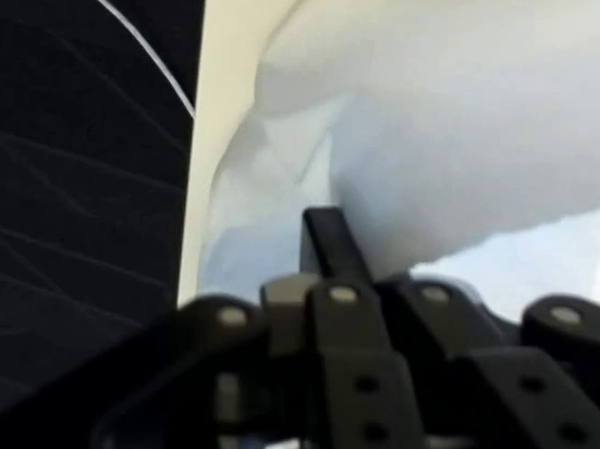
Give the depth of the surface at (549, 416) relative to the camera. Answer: Roughly 9.8cm from the viewpoint.
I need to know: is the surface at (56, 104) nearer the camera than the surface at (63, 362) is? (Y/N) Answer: Y.
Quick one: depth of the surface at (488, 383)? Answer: Depth: 10.2cm.
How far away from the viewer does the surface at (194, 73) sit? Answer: The camera is 102.9cm from the surface at (194, 73).
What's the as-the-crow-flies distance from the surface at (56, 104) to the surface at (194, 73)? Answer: Approximately 22.3cm.
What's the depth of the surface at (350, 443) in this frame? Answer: Depth: 9.0cm.
